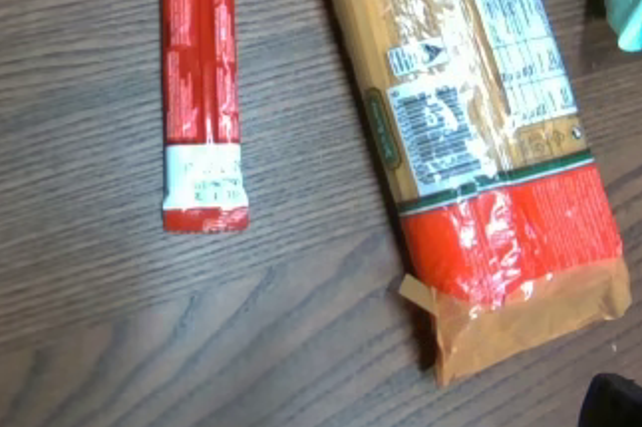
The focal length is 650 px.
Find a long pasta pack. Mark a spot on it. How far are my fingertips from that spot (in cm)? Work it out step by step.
Where the fingertips would meet: pixel (222, 409), depth ≈ 9.5 cm
Long pasta pack: pixel (511, 235), depth ≈ 24.5 cm
Ahead = object depth − fingertip depth = 24.5 − 9.5 = 15.0 cm
Right of the fingertips ≈ 10.9 cm
Down from the fingertips ≈ -1.3 cm
Straight-line distance = √(ahead² + right² + down²) = √(15.0² + 10.9² + (-1.3)²) = 18.6 cm
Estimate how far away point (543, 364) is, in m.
0.274
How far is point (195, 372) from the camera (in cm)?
25.2
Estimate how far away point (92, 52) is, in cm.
25.9
